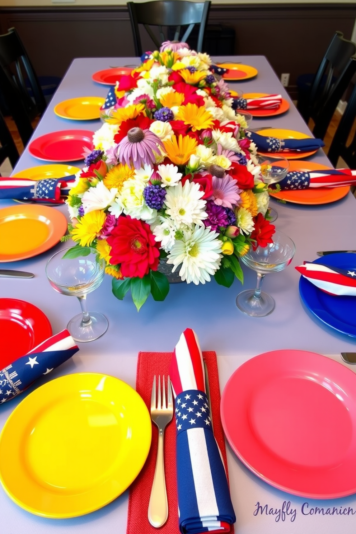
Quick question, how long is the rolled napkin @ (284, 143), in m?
0.22 meters.
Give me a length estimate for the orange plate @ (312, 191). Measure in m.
0.20 meters.
